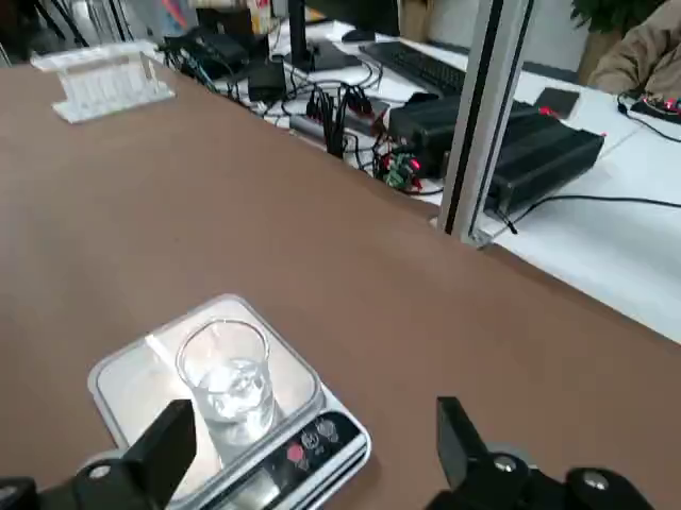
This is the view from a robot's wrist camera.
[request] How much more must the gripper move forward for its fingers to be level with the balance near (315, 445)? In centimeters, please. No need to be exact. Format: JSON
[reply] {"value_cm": 14}
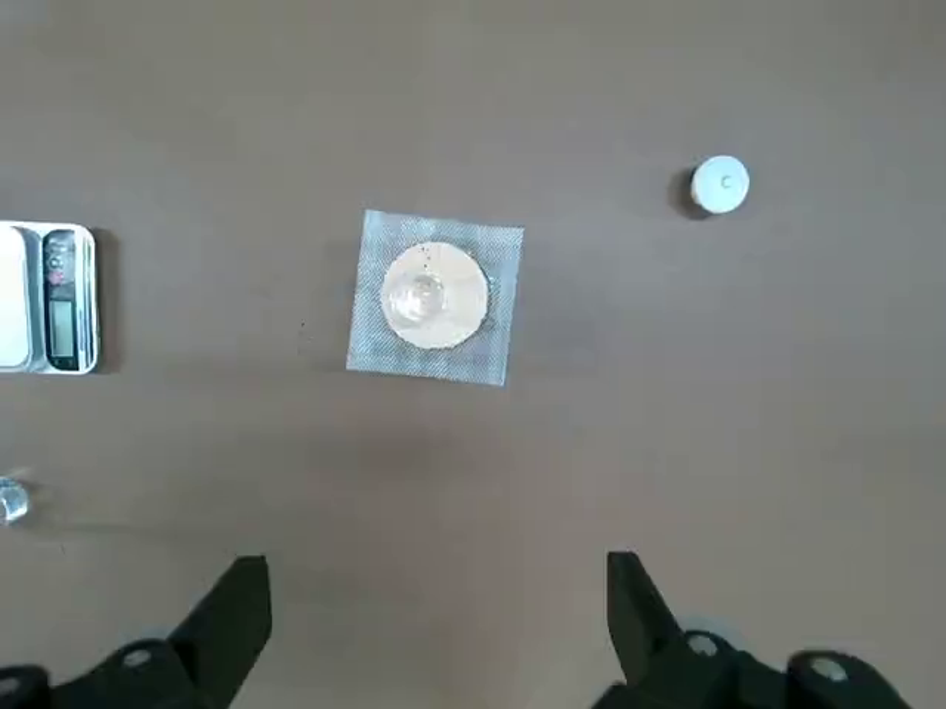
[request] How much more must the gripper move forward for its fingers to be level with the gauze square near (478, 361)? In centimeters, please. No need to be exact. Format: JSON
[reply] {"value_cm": 31}
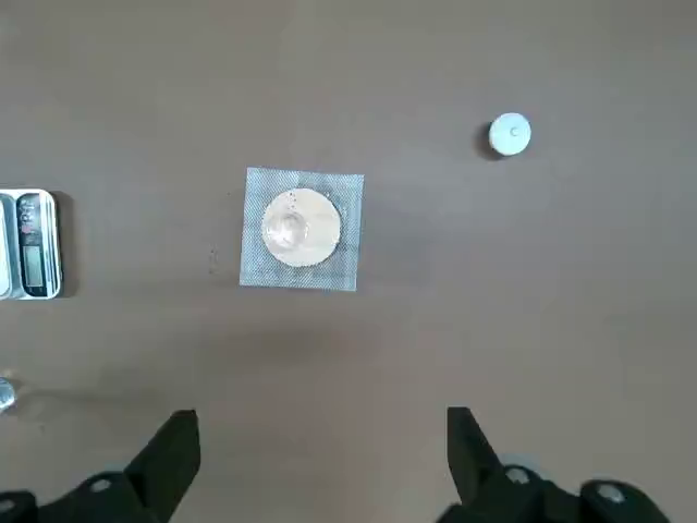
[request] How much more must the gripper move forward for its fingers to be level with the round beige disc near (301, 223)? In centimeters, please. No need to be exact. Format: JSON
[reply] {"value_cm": 30}
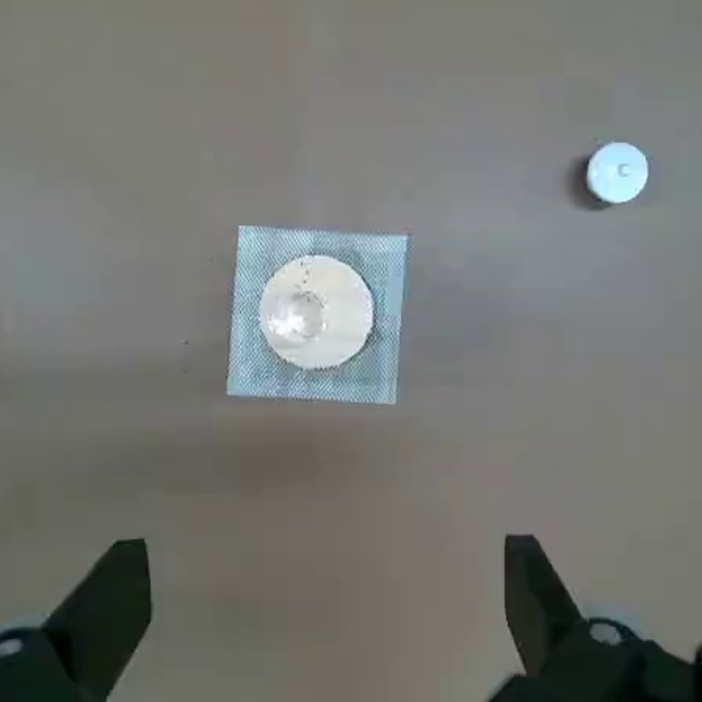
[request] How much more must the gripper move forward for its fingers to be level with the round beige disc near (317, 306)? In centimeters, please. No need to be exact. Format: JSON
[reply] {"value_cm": 29}
